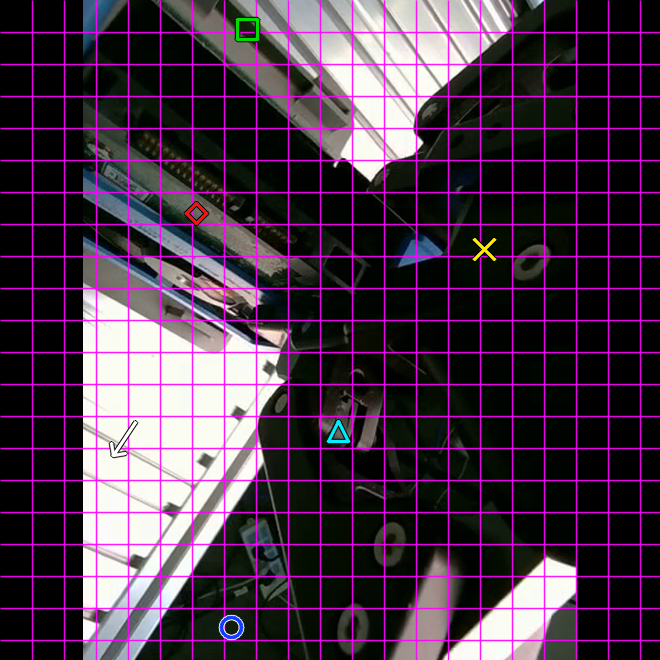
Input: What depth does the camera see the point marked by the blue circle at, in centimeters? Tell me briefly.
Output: The point marked by the blue circle sits about 125.8 cm away.
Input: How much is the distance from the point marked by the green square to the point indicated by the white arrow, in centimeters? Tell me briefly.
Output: roughly 29.2 cm
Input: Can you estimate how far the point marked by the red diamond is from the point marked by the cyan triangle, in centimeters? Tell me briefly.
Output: 6.4 cm or so.
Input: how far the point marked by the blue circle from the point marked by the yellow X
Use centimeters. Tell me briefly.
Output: Around 144.7 cm, point to point.
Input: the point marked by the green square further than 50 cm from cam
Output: no
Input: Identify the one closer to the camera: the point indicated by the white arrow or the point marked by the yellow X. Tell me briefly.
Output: The point marked by the yellow X sits closer.
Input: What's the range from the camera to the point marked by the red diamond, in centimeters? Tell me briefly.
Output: The camera is 12.1 cm from the point marked by the red diamond.
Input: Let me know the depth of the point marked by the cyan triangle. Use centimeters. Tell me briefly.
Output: 10.7 cm.
